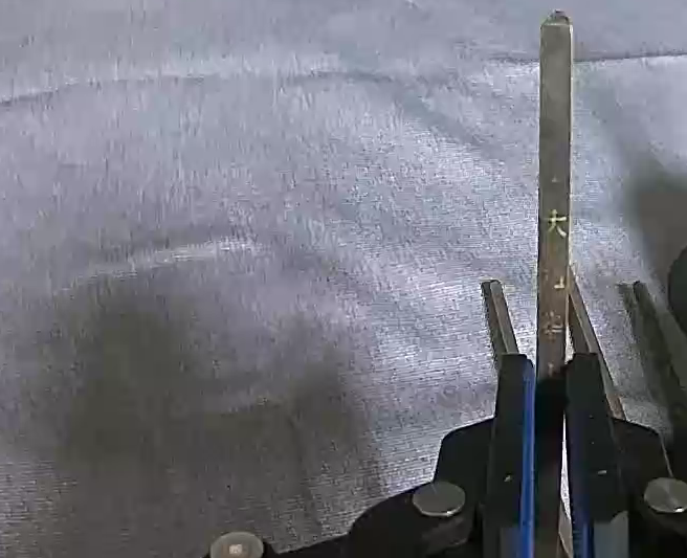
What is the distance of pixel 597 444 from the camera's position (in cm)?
8.8

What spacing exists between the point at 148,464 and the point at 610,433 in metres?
0.183

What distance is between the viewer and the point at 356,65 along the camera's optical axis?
34.9cm

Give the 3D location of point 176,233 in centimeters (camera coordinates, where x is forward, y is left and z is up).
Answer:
(27.8, 7.5, 1.8)

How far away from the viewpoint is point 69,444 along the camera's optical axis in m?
0.224

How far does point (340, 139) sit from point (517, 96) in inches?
4.53

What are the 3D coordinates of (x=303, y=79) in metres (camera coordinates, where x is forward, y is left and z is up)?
(0.337, 0.025, 0.106)

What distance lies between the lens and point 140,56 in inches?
12.96

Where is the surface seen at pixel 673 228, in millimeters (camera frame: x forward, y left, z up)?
(320, -181, 26)

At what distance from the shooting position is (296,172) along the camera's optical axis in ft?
0.997

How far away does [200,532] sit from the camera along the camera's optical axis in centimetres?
21.6

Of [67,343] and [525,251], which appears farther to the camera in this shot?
[525,251]

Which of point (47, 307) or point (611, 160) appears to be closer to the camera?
point (47, 307)

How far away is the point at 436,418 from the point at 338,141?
5.71 inches

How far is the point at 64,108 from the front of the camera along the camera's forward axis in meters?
0.303

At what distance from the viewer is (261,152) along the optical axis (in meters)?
0.307

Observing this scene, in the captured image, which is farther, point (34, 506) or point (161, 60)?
point (161, 60)

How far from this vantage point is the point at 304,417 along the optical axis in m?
0.244

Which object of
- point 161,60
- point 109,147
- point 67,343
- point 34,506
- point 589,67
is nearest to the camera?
point 34,506

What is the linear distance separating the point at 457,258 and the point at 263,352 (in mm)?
100

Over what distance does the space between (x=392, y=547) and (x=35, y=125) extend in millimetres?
294

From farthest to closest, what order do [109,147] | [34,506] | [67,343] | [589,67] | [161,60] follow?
[589,67] > [161,60] > [109,147] > [67,343] > [34,506]

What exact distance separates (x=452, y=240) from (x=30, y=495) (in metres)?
0.216
